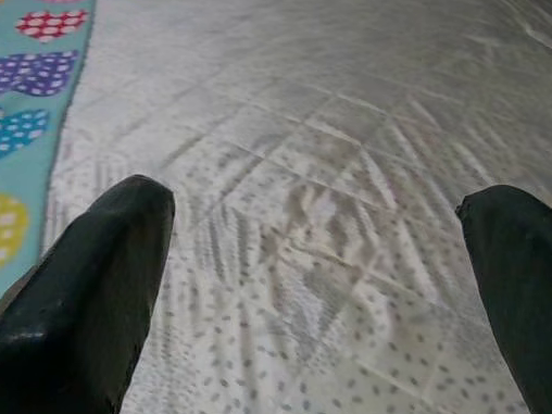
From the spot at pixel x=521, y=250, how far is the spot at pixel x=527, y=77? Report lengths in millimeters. 859 millimetres
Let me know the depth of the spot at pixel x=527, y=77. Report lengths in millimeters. 788 millimetres
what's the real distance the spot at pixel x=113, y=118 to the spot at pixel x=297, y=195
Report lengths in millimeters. 305 millimetres
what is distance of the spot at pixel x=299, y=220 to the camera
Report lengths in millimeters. 529 millimetres
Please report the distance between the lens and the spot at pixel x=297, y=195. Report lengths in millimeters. 556 millimetres
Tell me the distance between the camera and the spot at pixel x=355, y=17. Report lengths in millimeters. 914 millimetres
